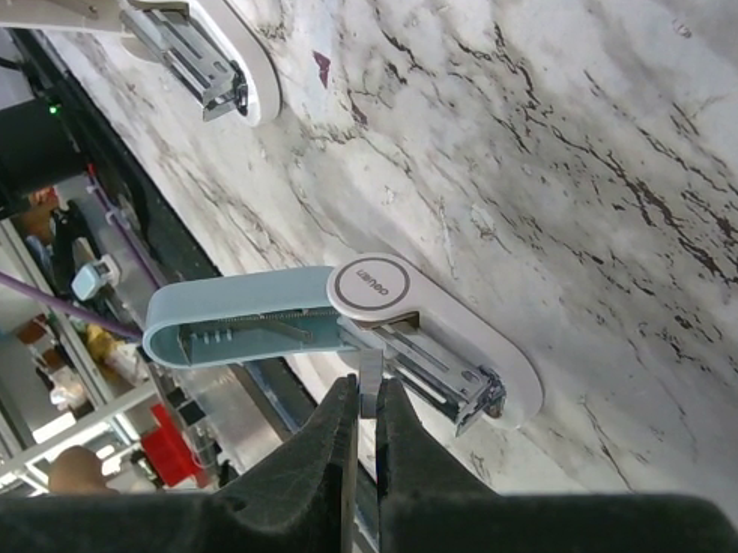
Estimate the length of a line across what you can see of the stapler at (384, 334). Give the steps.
Actual size ≈ 10.4 cm
Endpoints: (170, 285), (533, 369)
Size in pixels = sqrt((533 - 170)^2 + (369 - 285)^2) = 373 px
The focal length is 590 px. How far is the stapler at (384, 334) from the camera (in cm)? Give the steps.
Depth = focal length * actual size / size in pixels = 590 * 10.4 / 373 = 16.5 cm
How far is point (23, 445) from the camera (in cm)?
203.2
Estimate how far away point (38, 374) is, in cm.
216.0
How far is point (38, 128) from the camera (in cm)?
43.1
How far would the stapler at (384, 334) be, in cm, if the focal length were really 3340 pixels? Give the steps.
Depth = focal length * actual size / size in pixels = 3340 * 10.4 / 373 = 93.1 cm
